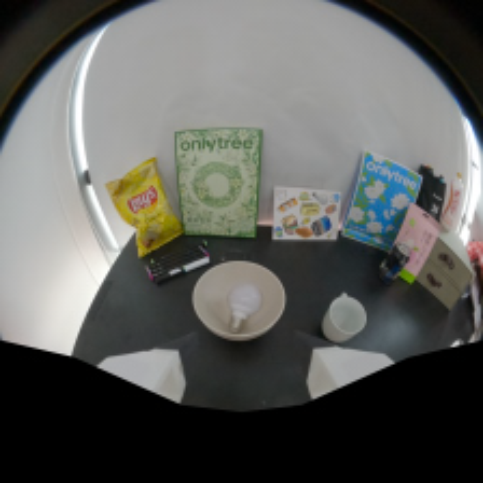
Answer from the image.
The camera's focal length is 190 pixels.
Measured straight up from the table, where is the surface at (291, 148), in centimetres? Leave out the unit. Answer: 24.6
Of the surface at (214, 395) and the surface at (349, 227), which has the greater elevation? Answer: surface at (349, 227)
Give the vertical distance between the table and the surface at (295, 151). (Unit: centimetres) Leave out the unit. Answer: 23.7
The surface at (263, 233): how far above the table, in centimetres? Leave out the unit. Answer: 0.0
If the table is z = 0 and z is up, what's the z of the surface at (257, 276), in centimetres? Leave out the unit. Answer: 5.6
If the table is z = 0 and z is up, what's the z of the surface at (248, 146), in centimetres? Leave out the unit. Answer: 24.8
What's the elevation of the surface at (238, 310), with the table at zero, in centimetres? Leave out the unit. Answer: 2.8
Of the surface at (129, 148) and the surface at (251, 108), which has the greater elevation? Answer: surface at (251, 108)
